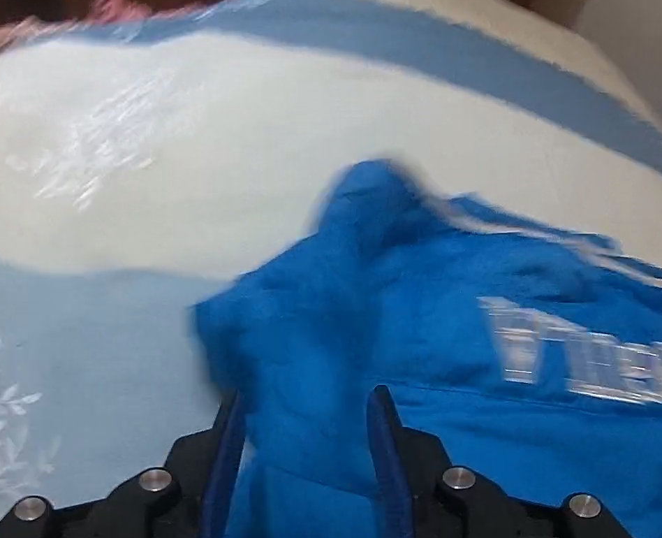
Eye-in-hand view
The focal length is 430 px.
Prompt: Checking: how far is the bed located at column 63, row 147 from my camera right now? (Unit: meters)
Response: 0.317 meters.

